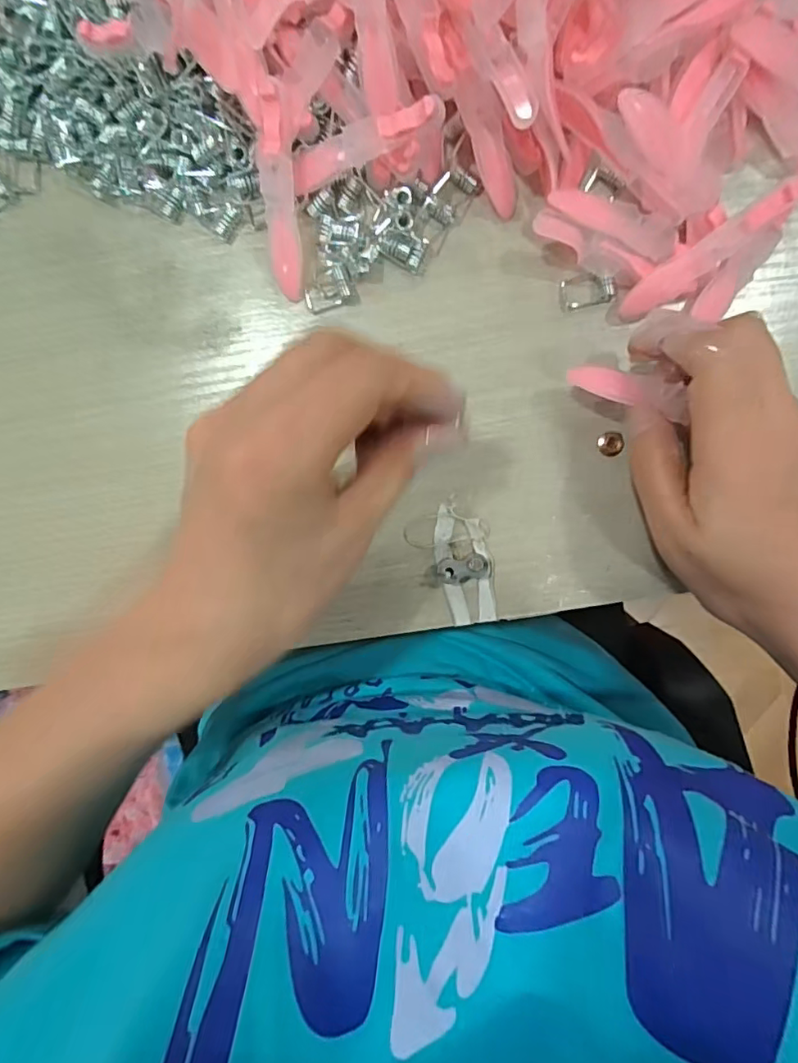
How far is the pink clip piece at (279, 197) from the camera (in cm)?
23.1
